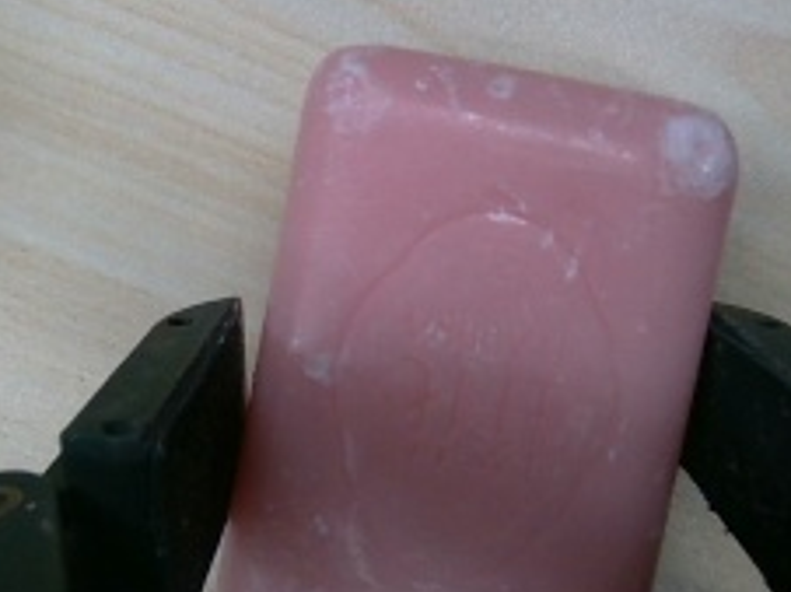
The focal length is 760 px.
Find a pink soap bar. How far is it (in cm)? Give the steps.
Position in the image: (509, 208)
Opposite edges: (262, 339), (684, 424)
Apparent size = sqrt((684 - 262)^2 + (424 - 339)^2) = 430 px
Physical size ≈ 4.5 cm
Distance = focal length * physical size / apparent size = 760 * 4.5 / 430 = 8.0 cm
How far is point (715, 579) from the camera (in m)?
0.12
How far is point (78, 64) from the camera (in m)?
0.12
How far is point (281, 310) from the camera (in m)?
0.08
